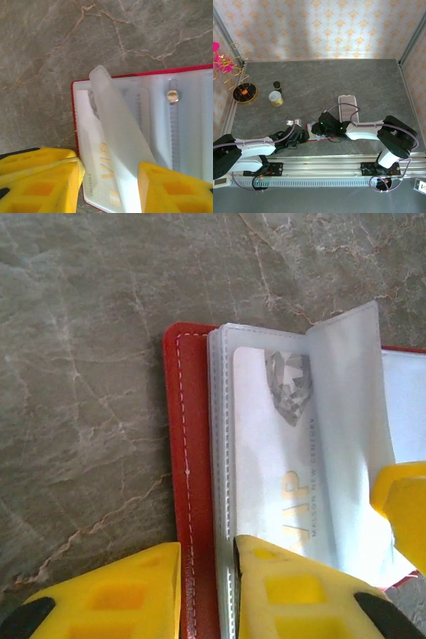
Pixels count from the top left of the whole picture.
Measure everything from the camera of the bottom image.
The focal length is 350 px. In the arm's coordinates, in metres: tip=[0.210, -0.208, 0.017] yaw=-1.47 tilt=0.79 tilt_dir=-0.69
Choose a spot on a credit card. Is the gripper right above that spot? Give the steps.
Credit card: pixel (282, 480)
Going straight down, the gripper lands at: (208, 554)
Offset right in the image ≈ 0.023 m
Offset up in the image ≈ 0.020 m
Image right, in the arm's axes = (cos(yaw), sin(yaw)) = (cos(-1.47), sin(-1.47)) = (0.101, -0.995)
Image up, in the arm's axes = (-sin(yaw), cos(yaw)) = (0.995, 0.101)
Move = offset right × image right + offset up × image up = 0.023 × (0.101, -0.995) + 0.020 × (0.995, 0.101) = (0.022, -0.021) m
Goal = tip + move = (0.210, -0.208) + (0.022, -0.021) = (0.232, -0.229) m
Length of the move = √(0.022² + (-0.021)²) = 0.030 m
Lined up (within 0.02 m)? 0.030 ≥ 0.02, so no
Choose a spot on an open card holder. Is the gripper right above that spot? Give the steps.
Open card holder: pixel (190, 435)
Going straight down, the gripper lands at: (208, 554)
Offset right in the image ≈ -0.005 m
Offset up in the image ≈ 0.033 m
Image right, in the arm's axes = (cos(yaw), sin(yaw)) = (cos(-1.47), sin(-1.47)) = (0.101, -0.995)
Image up, in the arm's axes = (-sin(yaw), cos(yaw)) = (0.995, 0.101)
Move = offset right × image right + offset up × image up = -0.005 × (0.101, -0.995) + 0.033 × (0.995, 0.101) = (0.032, 0.008) m
Goal = tip + move = (0.210, -0.208) + (0.032, 0.008) = (0.242, -0.200) m
Length of the move = √(0.032² + 0.008²) = 0.033 m
Lined up (within 0.02 m)? 0.033 ≥ 0.02, so no
